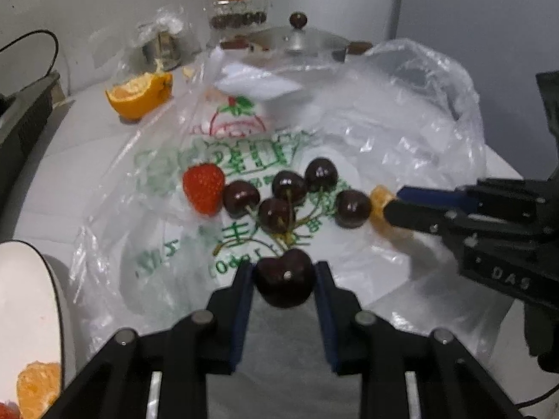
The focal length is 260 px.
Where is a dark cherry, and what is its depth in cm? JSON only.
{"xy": [284, 284], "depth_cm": 10.7}
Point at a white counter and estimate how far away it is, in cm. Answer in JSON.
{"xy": [84, 151], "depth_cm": 25.8}
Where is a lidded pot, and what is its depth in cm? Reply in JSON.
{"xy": [305, 42], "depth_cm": 33.4}
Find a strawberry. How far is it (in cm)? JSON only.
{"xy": [203, 188], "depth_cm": 18.3}
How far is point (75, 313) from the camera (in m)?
0.12
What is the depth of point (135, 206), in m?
0.18
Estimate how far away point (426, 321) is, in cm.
14.1
